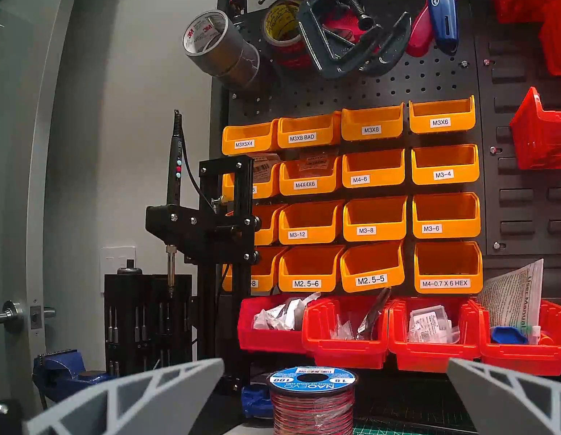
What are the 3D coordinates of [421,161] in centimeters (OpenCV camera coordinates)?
(20.1, -8.5, 49.8)

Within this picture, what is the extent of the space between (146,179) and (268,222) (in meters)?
0.482

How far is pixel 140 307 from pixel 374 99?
496 mm

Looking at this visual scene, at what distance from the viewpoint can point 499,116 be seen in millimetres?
517

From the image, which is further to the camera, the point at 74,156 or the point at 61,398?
the point at 74,156

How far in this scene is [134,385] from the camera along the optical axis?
85 millimetres

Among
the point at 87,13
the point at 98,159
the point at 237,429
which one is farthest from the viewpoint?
the point at 87,13

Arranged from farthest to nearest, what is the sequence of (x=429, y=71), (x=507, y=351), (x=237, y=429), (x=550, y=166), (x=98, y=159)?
(x=98, y=159)
(x=429, y=71)
(x=550, y=166)
(x=237, y=429)
(x=507, y=351)

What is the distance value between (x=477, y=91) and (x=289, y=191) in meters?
0.344

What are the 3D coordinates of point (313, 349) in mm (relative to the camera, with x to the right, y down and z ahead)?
(37, 155, 401)

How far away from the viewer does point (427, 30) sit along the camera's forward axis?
0.475 m

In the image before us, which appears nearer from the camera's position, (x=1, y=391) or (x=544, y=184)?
(x=544, y=184)

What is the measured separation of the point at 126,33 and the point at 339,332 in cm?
105.0

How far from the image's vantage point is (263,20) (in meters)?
0.614

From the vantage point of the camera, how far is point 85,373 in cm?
42.0

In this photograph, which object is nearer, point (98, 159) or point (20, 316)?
point (20, 316)

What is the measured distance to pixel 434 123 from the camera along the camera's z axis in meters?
0.481

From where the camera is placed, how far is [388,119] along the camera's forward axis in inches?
20.29

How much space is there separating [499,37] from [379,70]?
0.817ft

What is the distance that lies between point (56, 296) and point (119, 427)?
45.26 inches

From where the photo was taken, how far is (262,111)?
2.267 feet

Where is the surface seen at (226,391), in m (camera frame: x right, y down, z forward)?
(-0.086, 0.257, 0.504)

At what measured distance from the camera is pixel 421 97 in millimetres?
573
